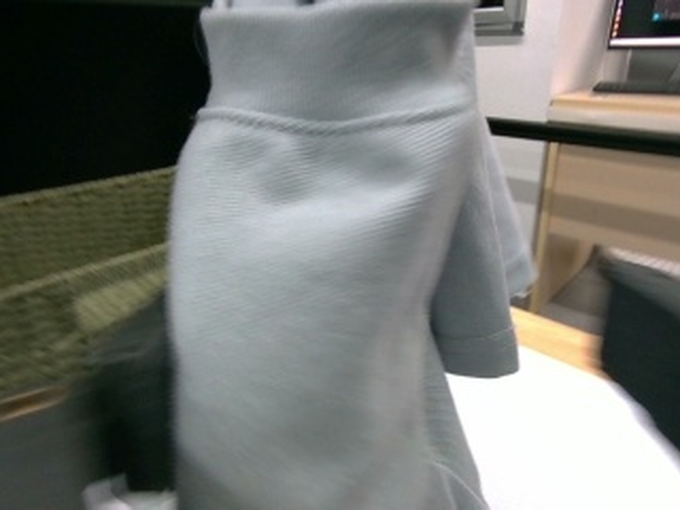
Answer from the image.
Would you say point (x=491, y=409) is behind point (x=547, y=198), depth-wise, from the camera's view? No.
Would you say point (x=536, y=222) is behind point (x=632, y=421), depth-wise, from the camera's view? Yes.
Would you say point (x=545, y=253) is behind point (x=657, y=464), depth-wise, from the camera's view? Yes.
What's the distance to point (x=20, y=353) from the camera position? It's about 34.2 centimetres away.
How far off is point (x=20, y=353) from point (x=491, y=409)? It comes to 35.0 centimetres.
